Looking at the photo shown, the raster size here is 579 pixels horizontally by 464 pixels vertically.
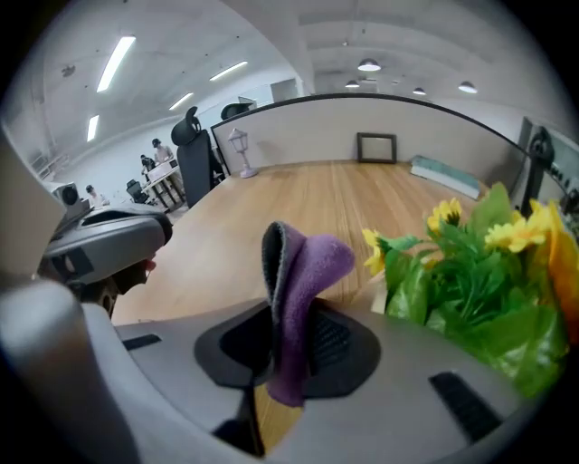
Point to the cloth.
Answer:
(294, 273)

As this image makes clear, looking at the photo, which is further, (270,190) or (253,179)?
(253,179)

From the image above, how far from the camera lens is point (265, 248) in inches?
3.86

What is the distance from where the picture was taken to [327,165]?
471 mm

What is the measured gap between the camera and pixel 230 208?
0.355 m

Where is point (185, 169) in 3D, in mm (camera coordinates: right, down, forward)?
(-671, -384, 716)

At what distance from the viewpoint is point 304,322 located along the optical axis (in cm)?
7.9

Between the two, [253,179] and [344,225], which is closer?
[344,225]

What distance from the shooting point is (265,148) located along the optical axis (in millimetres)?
535

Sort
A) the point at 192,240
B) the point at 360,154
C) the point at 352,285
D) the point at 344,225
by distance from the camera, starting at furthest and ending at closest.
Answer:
the point at 360,154 > the point at 192,240 > the point at 344,225 > the point at 352,285

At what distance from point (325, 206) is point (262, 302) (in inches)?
9.42

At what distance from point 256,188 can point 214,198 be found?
0.161m

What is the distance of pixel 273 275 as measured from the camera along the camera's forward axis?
92 mm

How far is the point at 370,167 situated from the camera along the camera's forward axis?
41.2 centimetres

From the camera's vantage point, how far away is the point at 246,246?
235 millimetres

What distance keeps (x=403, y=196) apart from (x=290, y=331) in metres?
0.361

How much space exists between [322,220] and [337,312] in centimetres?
19.3

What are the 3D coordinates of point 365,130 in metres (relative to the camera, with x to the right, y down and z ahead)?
(0.279, -0.360, 0.401)

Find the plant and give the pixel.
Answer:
(479,273)
